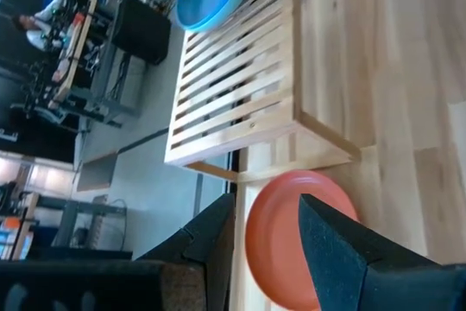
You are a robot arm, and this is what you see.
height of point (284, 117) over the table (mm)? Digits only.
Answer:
169
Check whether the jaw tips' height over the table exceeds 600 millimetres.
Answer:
nope
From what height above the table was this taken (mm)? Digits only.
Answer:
381
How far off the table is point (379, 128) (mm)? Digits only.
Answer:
0
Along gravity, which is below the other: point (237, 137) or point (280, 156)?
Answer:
point (280, 156)
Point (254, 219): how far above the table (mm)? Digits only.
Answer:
26
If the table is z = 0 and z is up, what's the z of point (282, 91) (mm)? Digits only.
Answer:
169
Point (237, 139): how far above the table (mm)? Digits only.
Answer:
166
